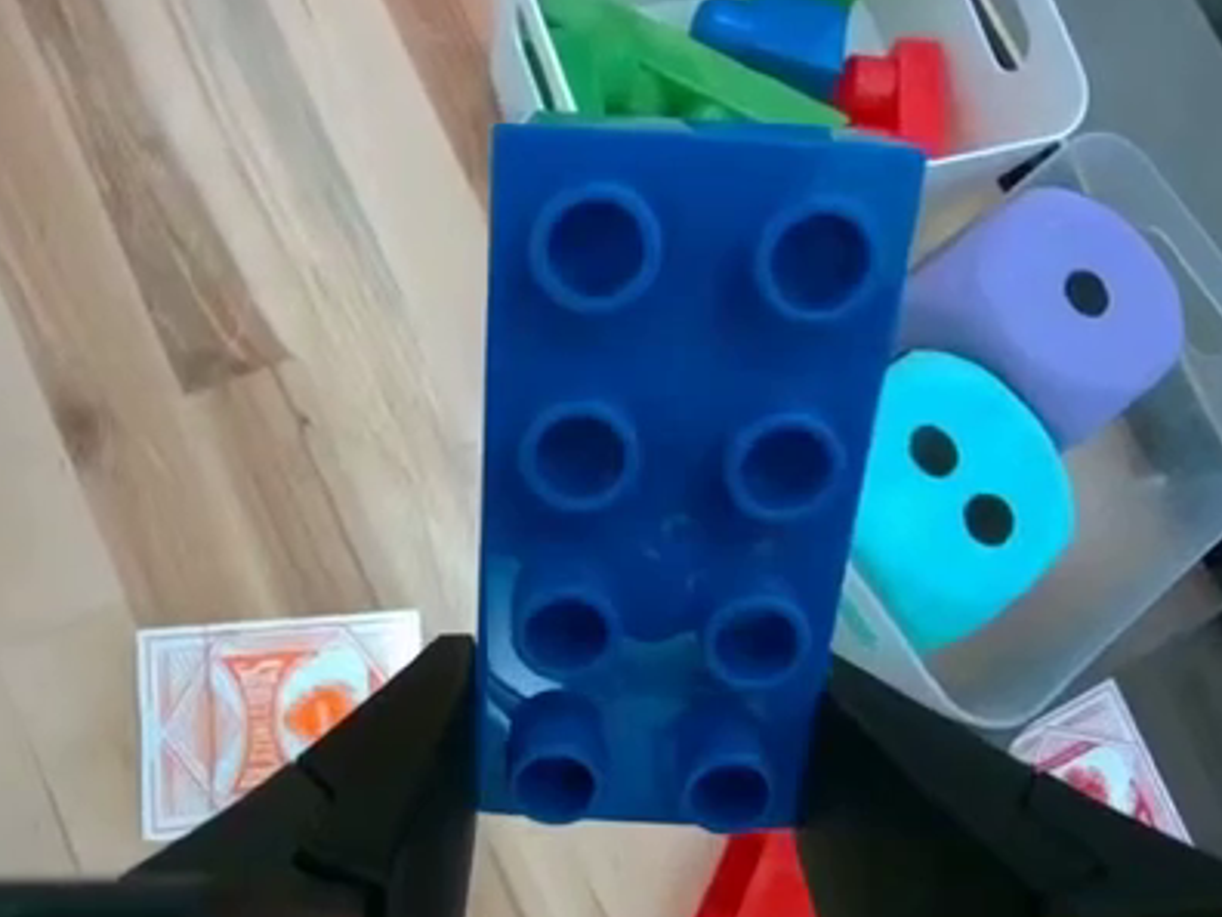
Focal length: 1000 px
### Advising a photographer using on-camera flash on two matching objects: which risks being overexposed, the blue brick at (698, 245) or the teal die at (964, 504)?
the blue brick

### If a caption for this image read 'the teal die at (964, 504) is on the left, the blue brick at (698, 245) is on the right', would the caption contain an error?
yes

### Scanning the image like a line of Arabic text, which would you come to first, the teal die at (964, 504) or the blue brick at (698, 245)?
the teal die

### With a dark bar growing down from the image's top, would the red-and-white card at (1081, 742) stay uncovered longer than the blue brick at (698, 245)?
yes

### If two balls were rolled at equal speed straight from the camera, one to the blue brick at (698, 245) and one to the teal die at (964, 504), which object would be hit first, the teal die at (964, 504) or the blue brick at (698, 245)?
the blue brick

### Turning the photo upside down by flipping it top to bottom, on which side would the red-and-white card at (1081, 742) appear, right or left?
right

